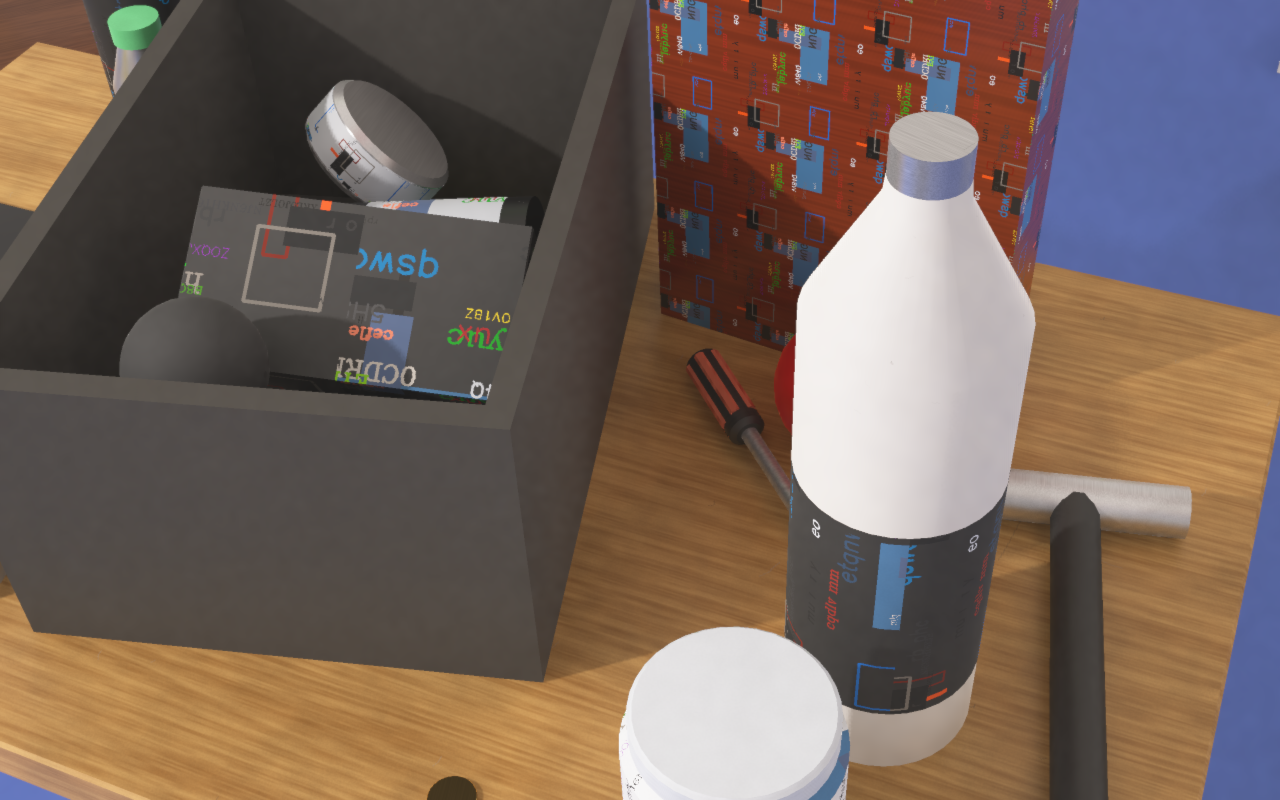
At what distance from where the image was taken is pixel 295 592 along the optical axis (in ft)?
2.457

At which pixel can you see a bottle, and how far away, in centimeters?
(905, 445), 58.7 centimeters

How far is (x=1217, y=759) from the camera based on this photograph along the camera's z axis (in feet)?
5.572

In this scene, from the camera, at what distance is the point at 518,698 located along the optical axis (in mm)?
763

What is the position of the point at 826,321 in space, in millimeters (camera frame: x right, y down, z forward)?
(68, -28, 582)

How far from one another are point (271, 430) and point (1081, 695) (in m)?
0.376

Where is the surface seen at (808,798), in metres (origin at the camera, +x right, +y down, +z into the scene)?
(0.062, 0.146, 0.590)

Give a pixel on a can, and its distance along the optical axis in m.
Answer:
(375, 145), 0.913 m

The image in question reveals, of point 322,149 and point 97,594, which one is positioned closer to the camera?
point 97,594

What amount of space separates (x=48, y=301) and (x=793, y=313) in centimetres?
39.6

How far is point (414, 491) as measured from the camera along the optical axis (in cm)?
68.7

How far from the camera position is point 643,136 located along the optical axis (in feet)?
3.170

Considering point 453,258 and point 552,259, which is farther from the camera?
point 453,258

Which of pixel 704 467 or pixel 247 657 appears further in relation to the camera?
pixel 704 467

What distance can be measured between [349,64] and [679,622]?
0.418m

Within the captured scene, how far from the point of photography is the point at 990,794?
2.347 feet

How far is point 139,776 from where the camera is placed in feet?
2.425

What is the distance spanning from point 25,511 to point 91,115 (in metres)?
0.492

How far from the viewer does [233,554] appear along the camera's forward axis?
73.6 centimetres
